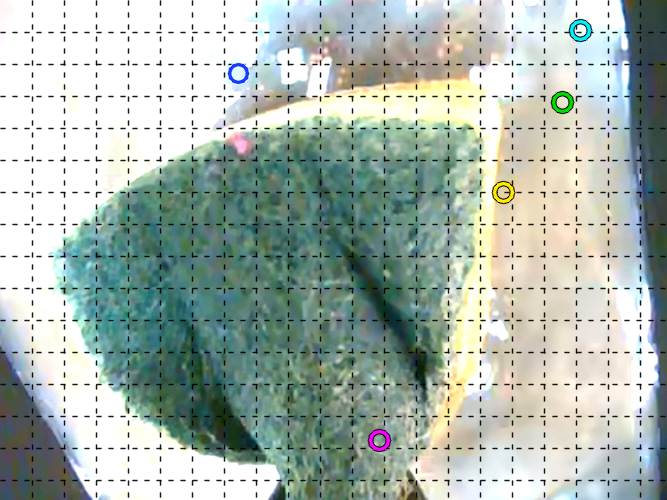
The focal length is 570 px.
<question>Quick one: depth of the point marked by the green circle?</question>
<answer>5.6 inches</answer>
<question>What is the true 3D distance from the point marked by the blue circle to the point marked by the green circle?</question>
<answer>3.2 inches</answer>
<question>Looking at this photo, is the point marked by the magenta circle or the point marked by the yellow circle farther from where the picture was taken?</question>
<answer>the point marked by the yellow circle</answer>
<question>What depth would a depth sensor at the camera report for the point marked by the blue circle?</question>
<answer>5.5 inches</answer>
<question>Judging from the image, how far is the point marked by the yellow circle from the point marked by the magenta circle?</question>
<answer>3.9 inches</answer>
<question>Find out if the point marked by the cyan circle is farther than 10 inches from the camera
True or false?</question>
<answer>false</answer>
